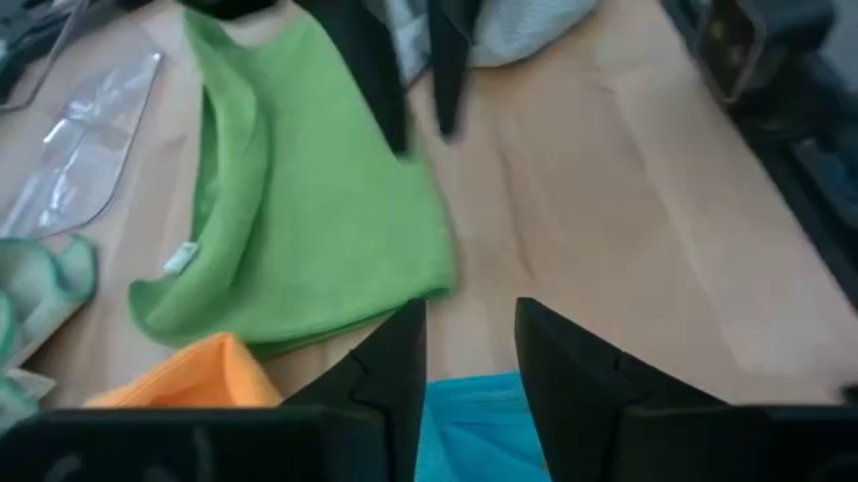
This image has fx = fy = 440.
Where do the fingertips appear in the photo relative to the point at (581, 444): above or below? above
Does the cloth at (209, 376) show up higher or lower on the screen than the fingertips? lower
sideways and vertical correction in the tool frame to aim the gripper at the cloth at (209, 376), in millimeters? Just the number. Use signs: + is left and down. [115, 72]
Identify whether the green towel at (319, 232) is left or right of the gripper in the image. left
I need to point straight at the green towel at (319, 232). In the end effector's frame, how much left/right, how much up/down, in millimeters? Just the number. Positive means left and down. [79, 27]
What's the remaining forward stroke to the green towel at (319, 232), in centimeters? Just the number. 15
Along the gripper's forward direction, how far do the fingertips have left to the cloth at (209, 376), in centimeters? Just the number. 7
